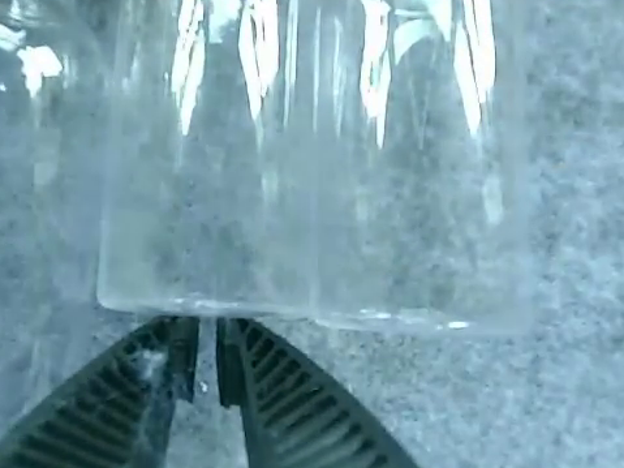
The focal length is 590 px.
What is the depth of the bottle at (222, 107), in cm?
14.2
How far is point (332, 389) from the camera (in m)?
0.10
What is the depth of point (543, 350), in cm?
13.8
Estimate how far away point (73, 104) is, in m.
0.14
